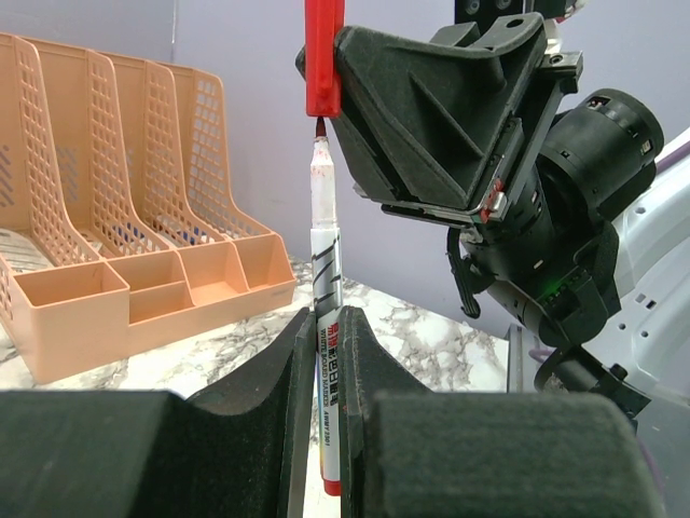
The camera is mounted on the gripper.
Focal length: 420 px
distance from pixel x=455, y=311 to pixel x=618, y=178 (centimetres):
50.5
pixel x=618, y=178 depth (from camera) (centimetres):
25.3
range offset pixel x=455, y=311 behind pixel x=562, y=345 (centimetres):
44.5
